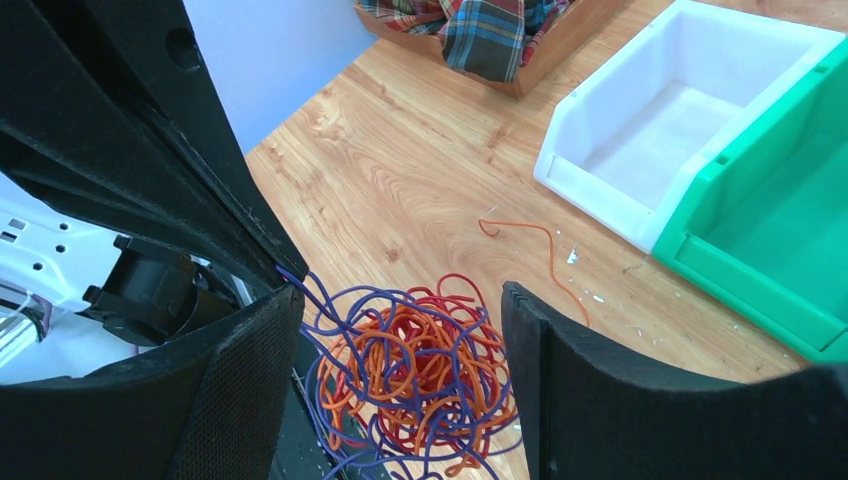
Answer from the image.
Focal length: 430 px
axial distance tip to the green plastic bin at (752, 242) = 11.7 centimetres
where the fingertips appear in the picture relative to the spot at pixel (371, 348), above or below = above
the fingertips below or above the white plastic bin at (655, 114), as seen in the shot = below
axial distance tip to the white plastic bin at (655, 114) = 26.4 centimetres
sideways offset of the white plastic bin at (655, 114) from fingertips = right: 22.4 centimetres
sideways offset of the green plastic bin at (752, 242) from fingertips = right: 24.7 centimetres
